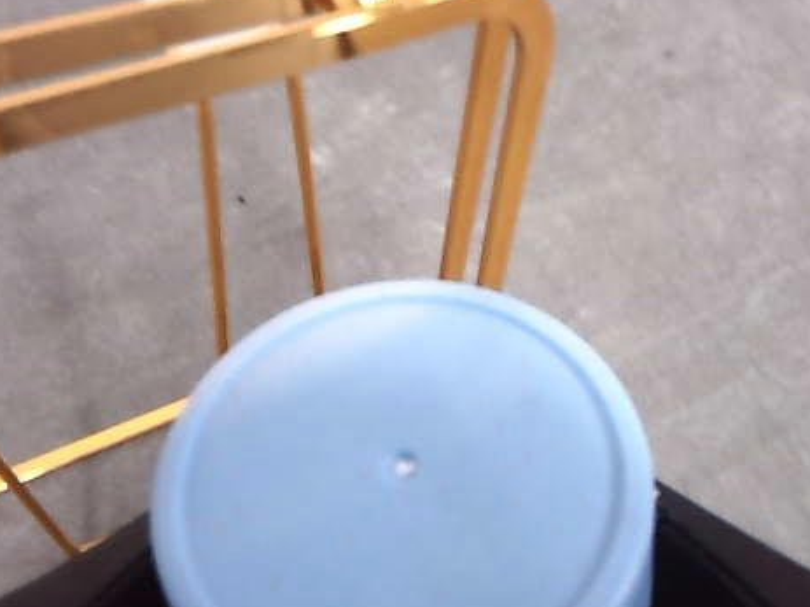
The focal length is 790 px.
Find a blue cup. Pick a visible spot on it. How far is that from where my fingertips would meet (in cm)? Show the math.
Where the fingertips would meet: pixel (422, 500), depth ≈ 13.3 cm
Blue cup: pixel (403, 492), depth ≈ 8.9 cm
Forward = object depth - fingertip depth = 8.9 - 13.3 = -4.4 cm
Right of the fingertips ≈ -0.2 cm
Down from the fingertips ≈ -1.0 cm
Distance = sqrt(forward^2 + right^2 + down^2) = sqrt((-4.4)^2 + (-0.2)^2 + (-1.0)^2) = 4.5 cm
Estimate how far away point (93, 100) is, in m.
0.087
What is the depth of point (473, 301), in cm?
10.6
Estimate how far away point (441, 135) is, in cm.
36.2
